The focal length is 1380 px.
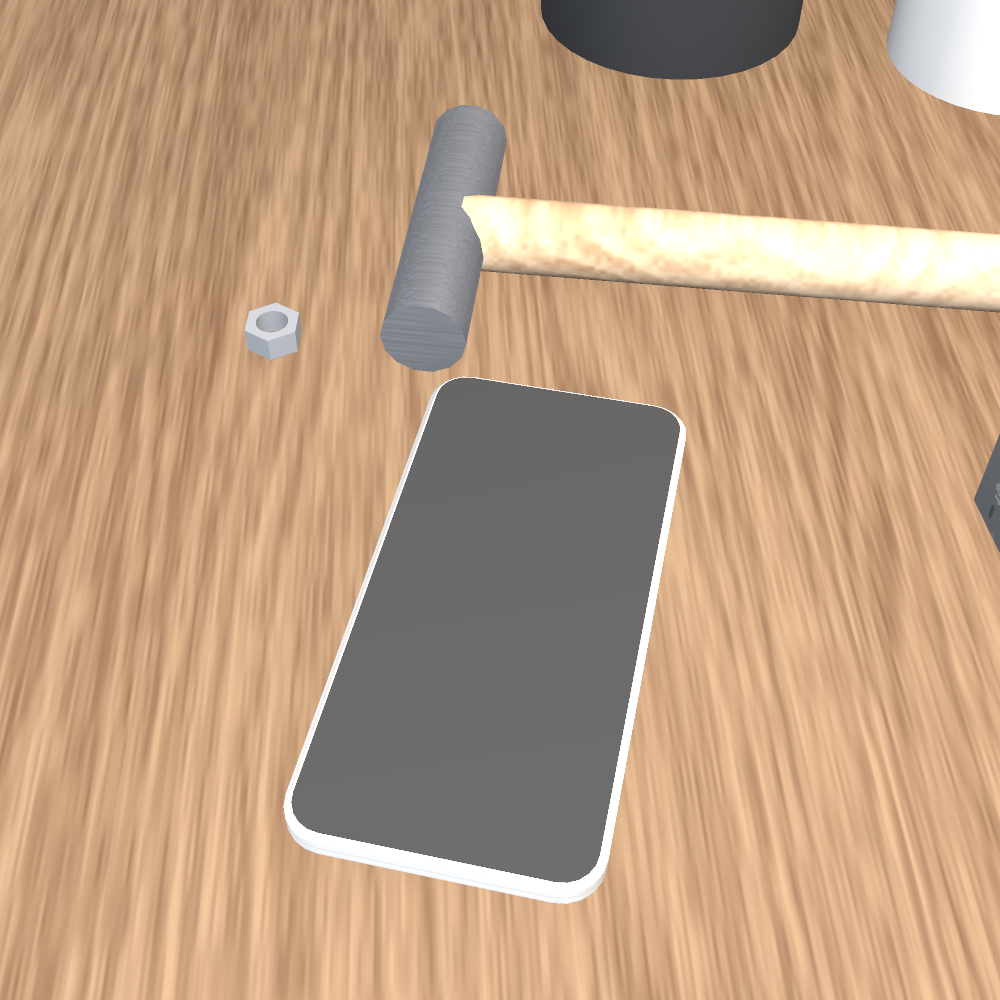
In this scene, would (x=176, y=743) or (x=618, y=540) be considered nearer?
(x=176, y=743)

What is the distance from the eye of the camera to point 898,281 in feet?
1.448

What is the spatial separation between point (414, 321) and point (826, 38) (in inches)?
10.19

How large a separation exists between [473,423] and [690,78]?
0.218 metres

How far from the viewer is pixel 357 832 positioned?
0.320m

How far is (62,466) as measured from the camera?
1.338 ft

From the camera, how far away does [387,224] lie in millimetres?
486

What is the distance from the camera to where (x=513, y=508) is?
0.387 m

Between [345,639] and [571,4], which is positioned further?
[571,4]

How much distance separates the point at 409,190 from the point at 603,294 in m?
0.089

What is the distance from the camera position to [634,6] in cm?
53.0

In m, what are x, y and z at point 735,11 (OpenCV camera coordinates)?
(0.091, -0.188, 0.531)

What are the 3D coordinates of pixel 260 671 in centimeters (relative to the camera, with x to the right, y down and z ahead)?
(-6.2, 4.5, 36.0)

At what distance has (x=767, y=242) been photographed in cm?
44.2

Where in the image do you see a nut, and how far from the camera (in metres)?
(269, 323), 0.445 metres

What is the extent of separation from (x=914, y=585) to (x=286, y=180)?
0.268m

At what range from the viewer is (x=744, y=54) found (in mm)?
547
